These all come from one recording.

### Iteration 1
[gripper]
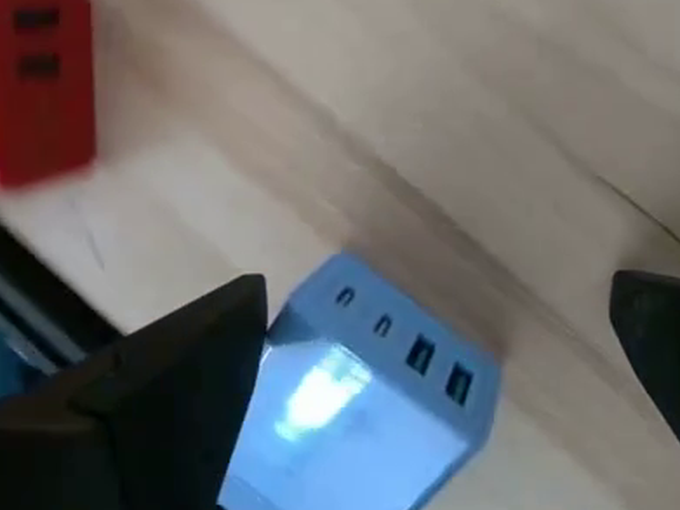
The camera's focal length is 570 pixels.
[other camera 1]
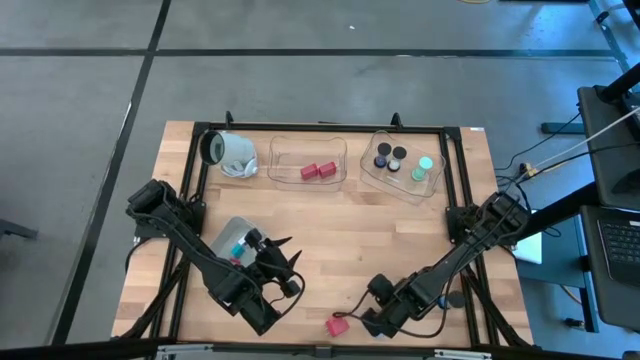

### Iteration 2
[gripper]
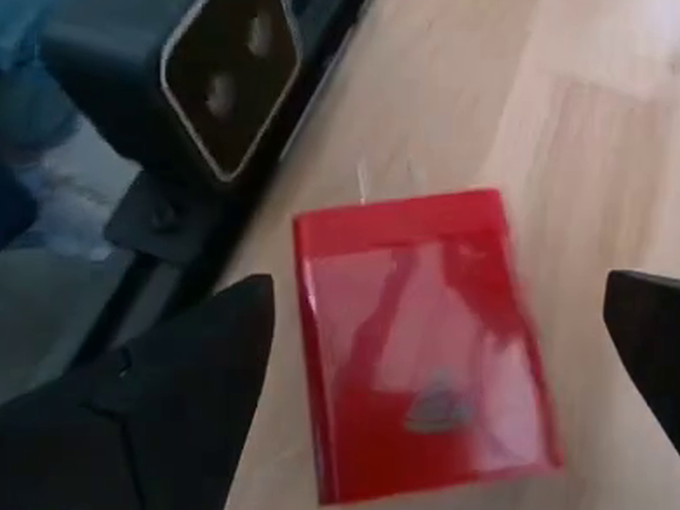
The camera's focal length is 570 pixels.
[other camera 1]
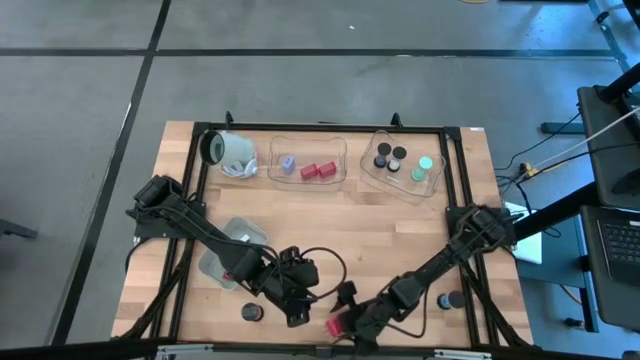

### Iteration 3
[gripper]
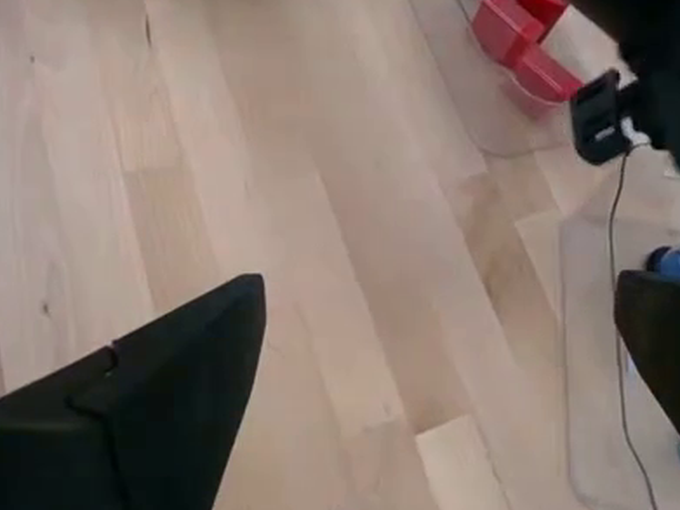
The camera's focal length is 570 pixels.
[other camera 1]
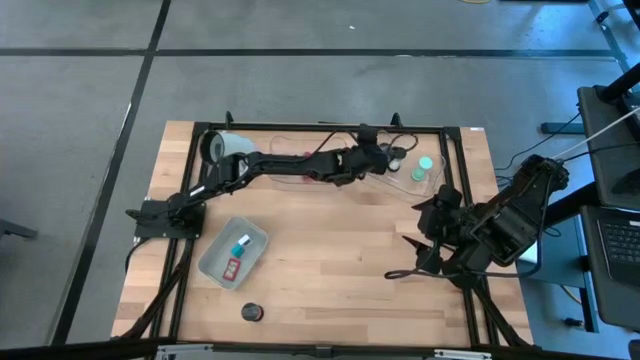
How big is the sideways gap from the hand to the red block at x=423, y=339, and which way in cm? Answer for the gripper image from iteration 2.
left 0.5 centimeters
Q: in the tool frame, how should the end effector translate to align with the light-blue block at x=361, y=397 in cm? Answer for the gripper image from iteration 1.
left 1.7 centimeters and down 1.3 centimeters
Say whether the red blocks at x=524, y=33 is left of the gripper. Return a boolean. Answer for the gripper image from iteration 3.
false
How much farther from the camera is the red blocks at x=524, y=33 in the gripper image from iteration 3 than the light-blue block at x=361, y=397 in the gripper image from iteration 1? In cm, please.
38.9 centimeters
